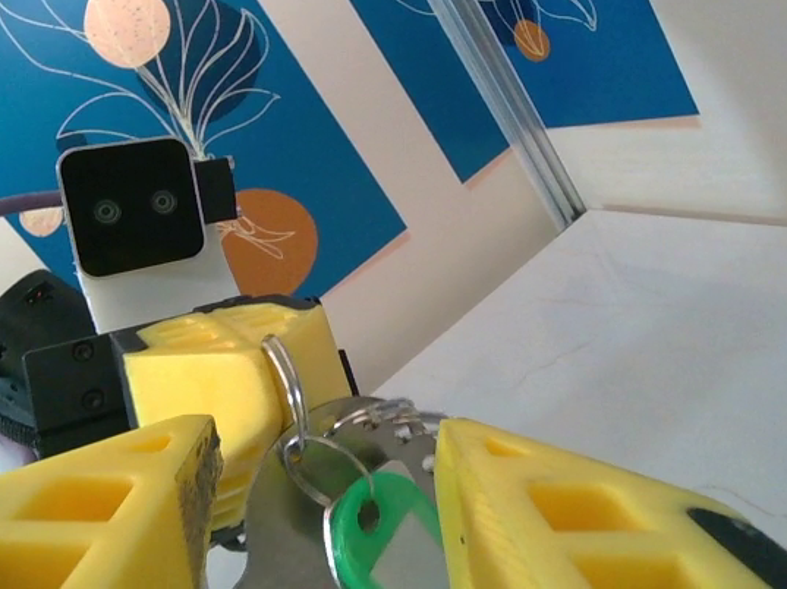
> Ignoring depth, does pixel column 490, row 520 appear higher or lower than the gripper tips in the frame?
lower
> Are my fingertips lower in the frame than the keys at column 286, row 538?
no
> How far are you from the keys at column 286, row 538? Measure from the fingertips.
about 1.9 cm
